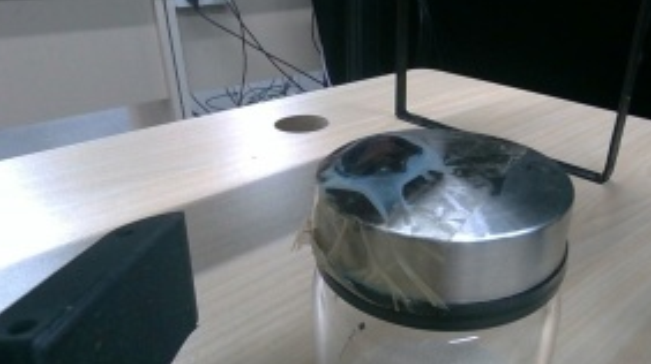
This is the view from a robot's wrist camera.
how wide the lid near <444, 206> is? 4.9 cm
